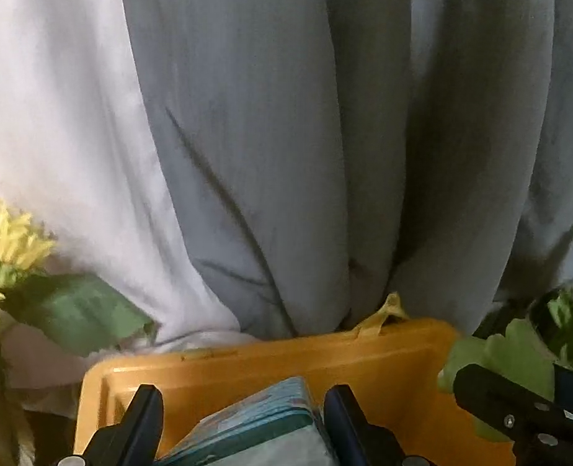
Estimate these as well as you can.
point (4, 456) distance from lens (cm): 16.7
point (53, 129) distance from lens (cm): 21.4
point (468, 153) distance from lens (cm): 27.9
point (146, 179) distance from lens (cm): 31.2
